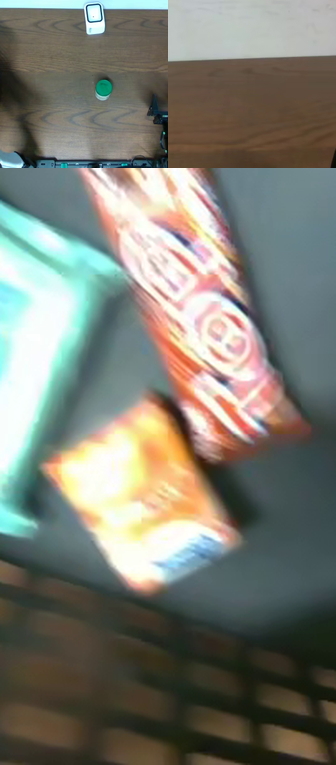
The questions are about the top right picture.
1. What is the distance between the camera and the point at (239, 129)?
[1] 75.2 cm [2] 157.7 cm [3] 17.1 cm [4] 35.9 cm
4
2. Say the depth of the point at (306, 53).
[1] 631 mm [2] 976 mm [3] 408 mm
1
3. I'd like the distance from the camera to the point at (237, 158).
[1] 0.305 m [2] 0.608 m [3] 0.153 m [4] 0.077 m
1
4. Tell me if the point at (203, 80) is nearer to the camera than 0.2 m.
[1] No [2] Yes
1
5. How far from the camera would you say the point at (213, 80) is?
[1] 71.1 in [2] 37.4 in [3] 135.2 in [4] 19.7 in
4
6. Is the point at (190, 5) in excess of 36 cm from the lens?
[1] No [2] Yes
2
